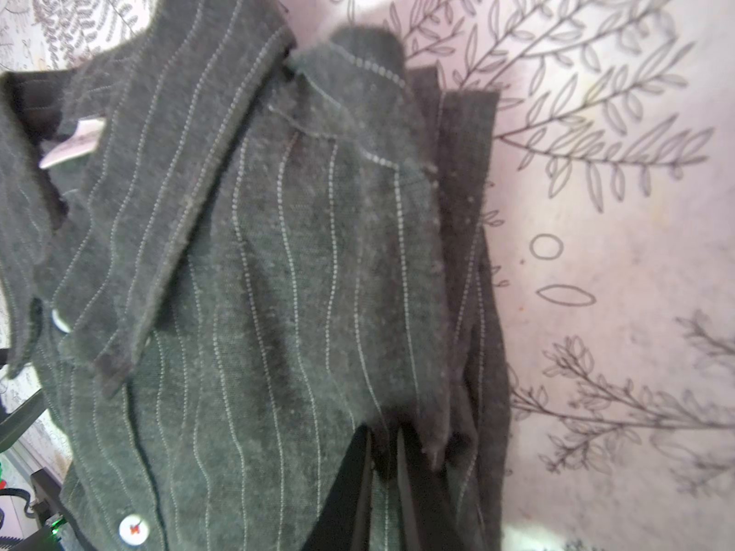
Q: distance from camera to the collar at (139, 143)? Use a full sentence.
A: From where the picture was taken, the collar at (139, 143) is about 0.103 m away.
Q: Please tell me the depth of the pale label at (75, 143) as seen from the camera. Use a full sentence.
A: The distance between the lens and the pale label at (75, 143) is 0.131 m.
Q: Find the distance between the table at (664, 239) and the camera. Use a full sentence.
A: In camera coordinates, the table at (664, 239) has a depth of 0.058 m.
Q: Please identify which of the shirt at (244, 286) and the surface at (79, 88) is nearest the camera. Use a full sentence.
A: Of the two, the shirt at (244, 286) and the surface at (79, 88), the one nearest the camera is the shirt at (244, 286).
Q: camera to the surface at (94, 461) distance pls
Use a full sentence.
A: The surface at (94, 461) appears at a camera distance of 0.158 m.
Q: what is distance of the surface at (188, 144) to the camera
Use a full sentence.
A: The picture puts the surface at (188, 144) at a depth of 0.094 m.
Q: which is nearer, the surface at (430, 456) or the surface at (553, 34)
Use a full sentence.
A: Weighing the surface at (430, 456) against the surface at (553, 34) for camera distance, the nearer is the surface at (553, 34).
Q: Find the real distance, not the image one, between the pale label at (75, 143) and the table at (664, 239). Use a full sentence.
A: The estimated distance from the table at (664, 239) to the pale label at (75, 143) is 0.197 m.
